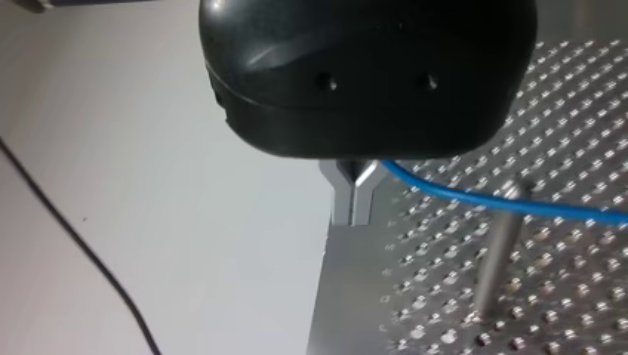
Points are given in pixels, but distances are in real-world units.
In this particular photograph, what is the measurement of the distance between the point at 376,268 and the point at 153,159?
9.56 inches

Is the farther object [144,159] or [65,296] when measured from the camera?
[144,159]

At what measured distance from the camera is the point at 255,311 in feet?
1.087

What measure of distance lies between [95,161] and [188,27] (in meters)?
0.201

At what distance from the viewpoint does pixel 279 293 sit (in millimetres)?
335

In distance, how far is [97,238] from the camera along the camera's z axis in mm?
396

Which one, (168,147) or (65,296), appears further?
(168,147)

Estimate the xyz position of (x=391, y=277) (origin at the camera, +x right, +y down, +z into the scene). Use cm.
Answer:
(5.2, 6.2, 32.2)

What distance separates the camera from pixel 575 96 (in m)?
0.372

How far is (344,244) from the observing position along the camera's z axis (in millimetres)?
342

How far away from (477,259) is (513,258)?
23 mm

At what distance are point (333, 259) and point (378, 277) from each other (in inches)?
1.42

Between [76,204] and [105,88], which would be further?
[105,88]

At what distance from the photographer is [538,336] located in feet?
0.928

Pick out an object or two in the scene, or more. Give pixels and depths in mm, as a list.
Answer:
- upright post (498, 256): 216 mm

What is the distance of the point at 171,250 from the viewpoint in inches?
14.73

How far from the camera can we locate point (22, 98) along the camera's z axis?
0.525 meters

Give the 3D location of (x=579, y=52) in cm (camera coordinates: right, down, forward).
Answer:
(22.9, -12.2, 39.6)
